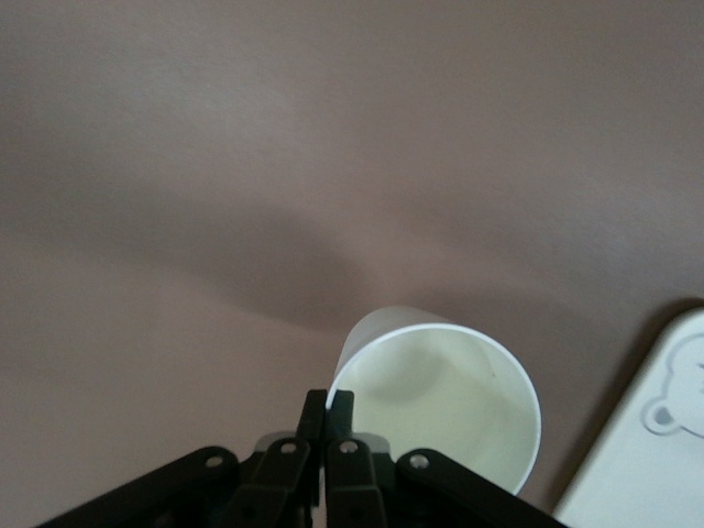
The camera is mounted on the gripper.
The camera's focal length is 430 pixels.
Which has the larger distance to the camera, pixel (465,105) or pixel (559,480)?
Pixel (559,480)
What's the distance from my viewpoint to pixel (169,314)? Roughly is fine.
~31 cm
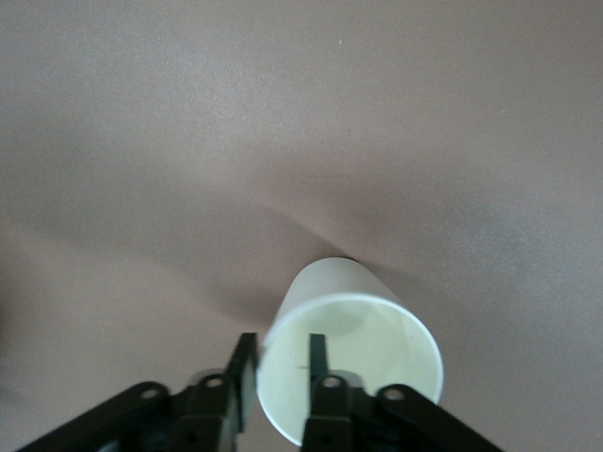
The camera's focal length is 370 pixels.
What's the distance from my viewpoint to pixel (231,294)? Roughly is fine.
~23 cm
